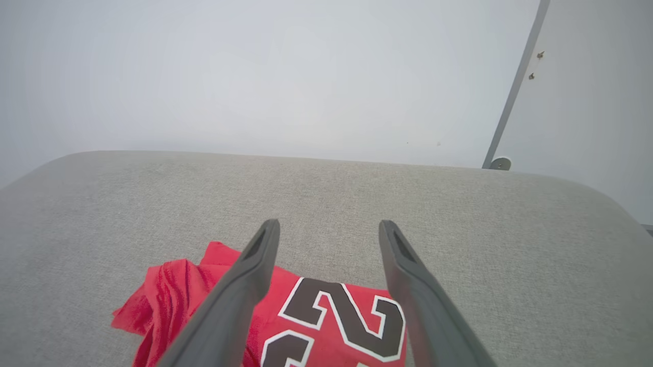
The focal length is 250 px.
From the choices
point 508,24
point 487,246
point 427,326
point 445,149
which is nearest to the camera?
point 427,326

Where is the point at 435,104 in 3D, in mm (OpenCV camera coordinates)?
(209, -187, 483)

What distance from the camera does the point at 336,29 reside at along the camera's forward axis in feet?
1.443

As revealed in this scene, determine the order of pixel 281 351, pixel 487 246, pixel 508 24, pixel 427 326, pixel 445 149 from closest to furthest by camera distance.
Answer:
pixel 427 326 < pixel 281 351 < pixel 487 246 < pixel 508 24 < pixel 445 149

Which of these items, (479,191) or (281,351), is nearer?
(281,351)

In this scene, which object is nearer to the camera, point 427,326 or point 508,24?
point 427,326

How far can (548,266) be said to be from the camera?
23.4 cm

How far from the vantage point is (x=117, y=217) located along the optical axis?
33.2cm

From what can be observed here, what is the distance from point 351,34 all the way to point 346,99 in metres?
0.113

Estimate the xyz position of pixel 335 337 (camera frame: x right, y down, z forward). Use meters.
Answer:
(0.005, 0.084, 0.153)

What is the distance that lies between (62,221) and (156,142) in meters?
0.398

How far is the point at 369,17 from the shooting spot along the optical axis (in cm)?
41.8

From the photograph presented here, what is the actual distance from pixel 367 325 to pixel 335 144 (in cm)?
47.3

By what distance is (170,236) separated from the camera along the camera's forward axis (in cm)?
29.3

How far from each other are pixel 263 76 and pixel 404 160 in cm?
35.3

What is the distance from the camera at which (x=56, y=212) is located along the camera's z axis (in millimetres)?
360

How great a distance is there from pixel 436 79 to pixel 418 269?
1.572 feet

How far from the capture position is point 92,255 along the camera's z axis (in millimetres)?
283

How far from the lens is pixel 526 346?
0.602 ft

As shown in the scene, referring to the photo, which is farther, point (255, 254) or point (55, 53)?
point (55, 53)

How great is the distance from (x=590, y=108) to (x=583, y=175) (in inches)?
6.58

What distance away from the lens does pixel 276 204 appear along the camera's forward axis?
0.324 meters

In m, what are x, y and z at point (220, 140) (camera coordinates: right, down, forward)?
(-0.270, -0.154, 0.635)
